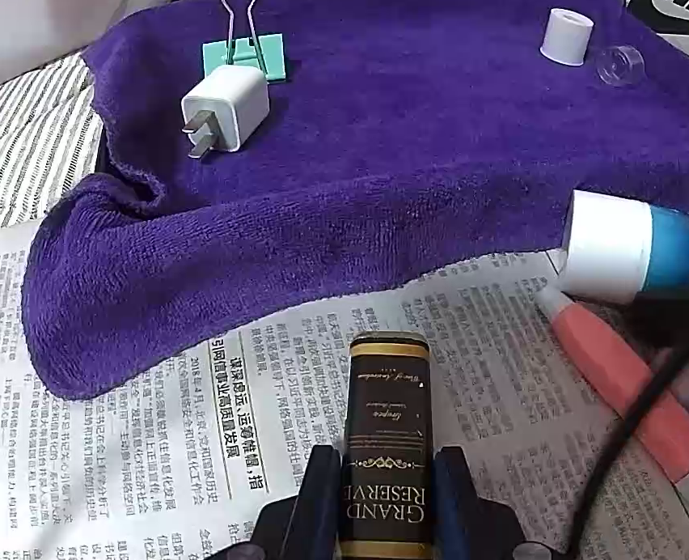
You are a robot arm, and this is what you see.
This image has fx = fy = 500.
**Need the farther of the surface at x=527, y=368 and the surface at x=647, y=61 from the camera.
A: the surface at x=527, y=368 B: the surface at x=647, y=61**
B: the surface at x=647, y=61

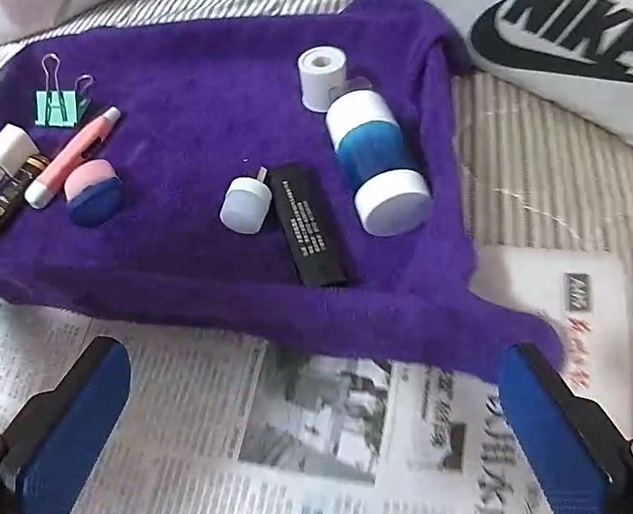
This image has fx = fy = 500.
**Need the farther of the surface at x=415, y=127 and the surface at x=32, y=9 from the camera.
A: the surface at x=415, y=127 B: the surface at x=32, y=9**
B: the surface at x=32, y=9

